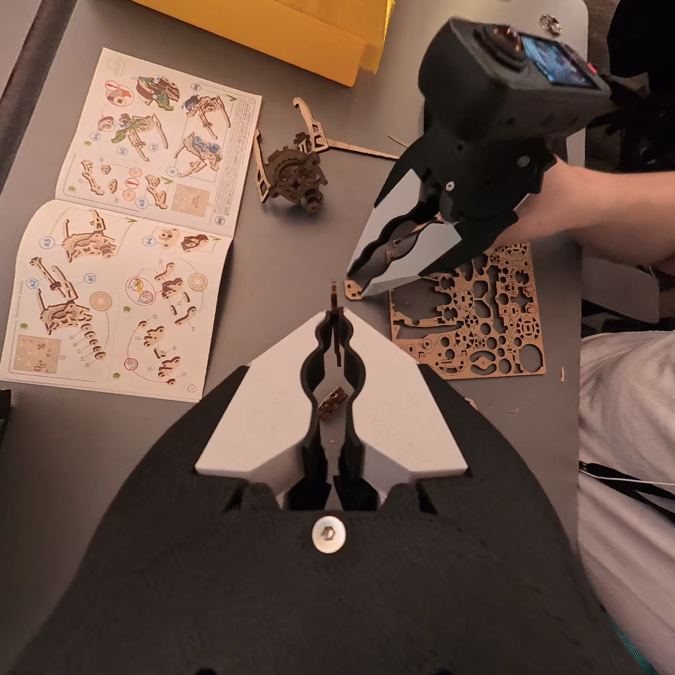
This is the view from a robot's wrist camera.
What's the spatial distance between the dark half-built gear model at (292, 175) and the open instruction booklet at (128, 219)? 0.143 metres
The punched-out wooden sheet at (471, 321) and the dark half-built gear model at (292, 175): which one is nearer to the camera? the dark half-built gear model
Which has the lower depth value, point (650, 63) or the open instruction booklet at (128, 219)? the open instruction booklet at (128, 219)
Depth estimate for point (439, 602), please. 0.043 metres
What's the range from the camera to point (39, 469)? 0.208 metres
